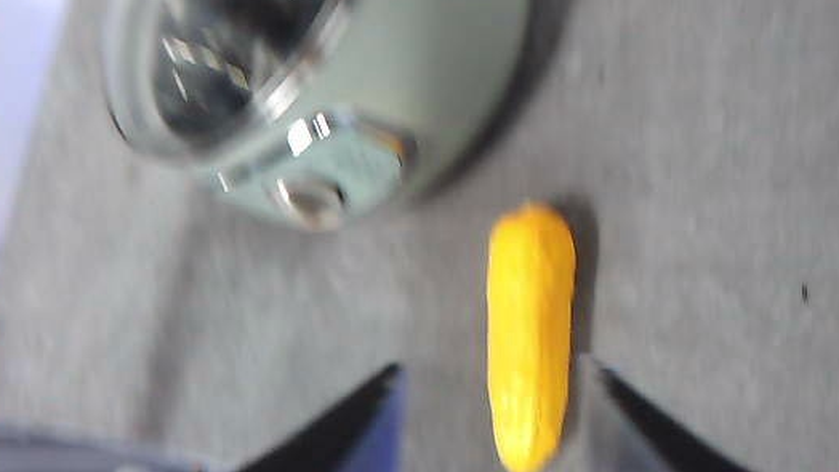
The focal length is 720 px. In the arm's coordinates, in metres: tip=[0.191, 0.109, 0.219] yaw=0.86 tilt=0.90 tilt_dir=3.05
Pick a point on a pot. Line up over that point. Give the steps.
Pot: pixel (461, 37)
Where the gripper would land: (802, 440)
Offset right in the image ~ -0.127 m
Offset up in the image ~ 0.200 m
Image right, in the arm's axes = (cos(yaw), sin(yaw)) = (cos(0.86), sin(0.86)) = (0.652, 0.758)
Image up, in the arm's axes = (-sin(yaw), cos(yaw)) = (-0.758, 0.652)
Move = offset right * image right + offset up * image up = -0.127 * (0.652, 0.758) + 0.200 * (-0.758, 0.652) = (-0.234, 0.034) m
Target = tip + move = (0.191, 0.109) + (-0.234, 0.034) = (-0.043, 0.143) m
Length of the move = sqrt((-0.234)**2 + 0.034**2) = 0.236 m
Lined up already (within 0.02 m)? 0.236 >= 0.02, so no
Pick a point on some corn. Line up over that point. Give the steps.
Corn: pixel (532, 341)
Where the gripper would land: (802, 440)
Offset right in the image ~ -0.114 m
Offset up in the image ~ 0.047 m
Image right, in the arm's axes = (cos(yaw), sin(yaw)) = (cos(0.86), sin(0.86)) = (0.652, 0.758)
Image up, in the arm's axes = (-sin(yaw), cos(yaw)) = (-0.758, 0.652)
Move = offset right * image right + offset up * image up = -0.114 * (0.652, 0.758) + 0.047 * (-0.758, 0.652) = (-0.110, -0.056) m
Target = tip + move = (0.191, 0.109) + (-0.110, -0.056) = (0.081, 0.053) m
Length of the move = sqrt((-0.110)**2 + (-0.056)**2) = 0.123 m
Lined up already (within 0.02 m)? 0.123 >= 0.02, so no
